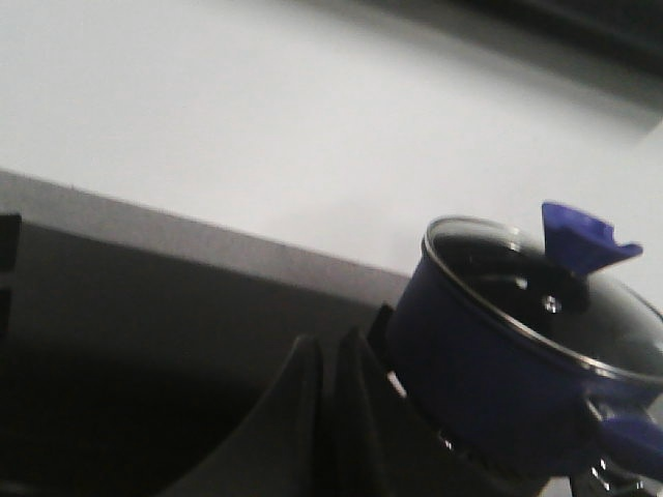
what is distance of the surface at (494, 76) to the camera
504mm
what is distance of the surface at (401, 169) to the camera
532mm
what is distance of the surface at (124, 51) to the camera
454mm
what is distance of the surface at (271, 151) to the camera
509mm
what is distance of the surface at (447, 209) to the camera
559mm
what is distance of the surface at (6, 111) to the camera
467mm
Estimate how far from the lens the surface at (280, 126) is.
498mm
